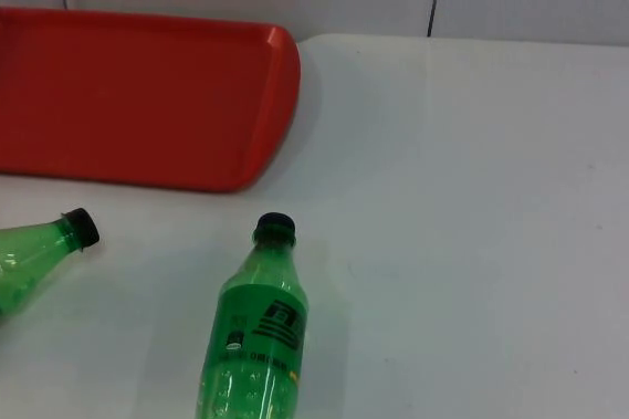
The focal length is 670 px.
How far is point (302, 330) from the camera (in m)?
0.430
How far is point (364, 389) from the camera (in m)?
0.446
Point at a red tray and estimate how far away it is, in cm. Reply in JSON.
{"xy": [170, 102], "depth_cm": 64.9}
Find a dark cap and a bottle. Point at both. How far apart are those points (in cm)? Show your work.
Dark cap: pixel (80, 220), depth ≈ 49.3 cm
Bottle: pixel (254, 354), depth ≈ 39.4 cm
Difference across the image ≈ 15.7 cm
Depth difference = 49.3 − 39.4 = 9.9 cm
Distance = √(difference across the image² + depth difference²) = √(15.7² + 9.9²) = 18.6 cm
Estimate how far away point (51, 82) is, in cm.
67.3
